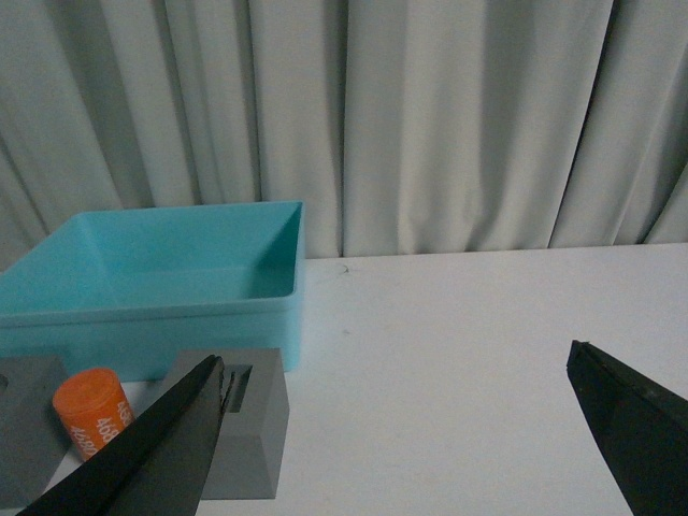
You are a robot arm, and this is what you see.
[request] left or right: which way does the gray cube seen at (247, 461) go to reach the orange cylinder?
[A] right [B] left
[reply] B
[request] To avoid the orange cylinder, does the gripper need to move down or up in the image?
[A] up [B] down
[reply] A
